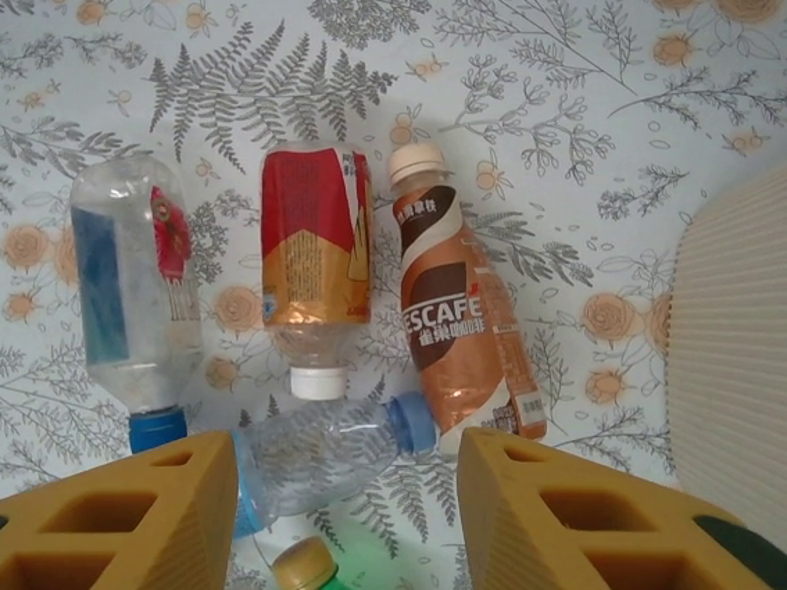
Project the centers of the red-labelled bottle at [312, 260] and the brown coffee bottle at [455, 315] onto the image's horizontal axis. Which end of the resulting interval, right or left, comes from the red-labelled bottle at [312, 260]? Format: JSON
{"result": "left"}
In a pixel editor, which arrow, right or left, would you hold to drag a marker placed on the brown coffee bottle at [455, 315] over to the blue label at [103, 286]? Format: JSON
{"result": "left"}
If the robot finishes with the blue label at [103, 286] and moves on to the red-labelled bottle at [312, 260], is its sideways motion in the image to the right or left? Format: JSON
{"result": "right"}
